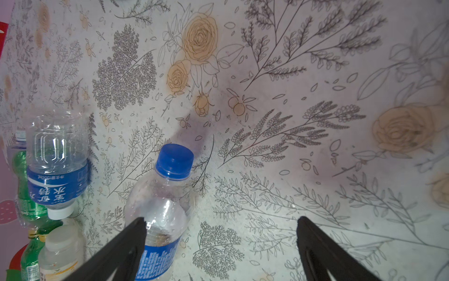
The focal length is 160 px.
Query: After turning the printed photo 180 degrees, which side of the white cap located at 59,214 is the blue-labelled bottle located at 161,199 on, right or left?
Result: left
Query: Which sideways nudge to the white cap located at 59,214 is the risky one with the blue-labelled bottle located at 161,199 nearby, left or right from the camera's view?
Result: right
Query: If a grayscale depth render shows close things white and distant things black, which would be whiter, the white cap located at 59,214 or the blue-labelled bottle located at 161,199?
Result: the blue-labelled bottle
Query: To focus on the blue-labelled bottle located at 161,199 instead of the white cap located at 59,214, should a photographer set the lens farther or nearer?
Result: nearer
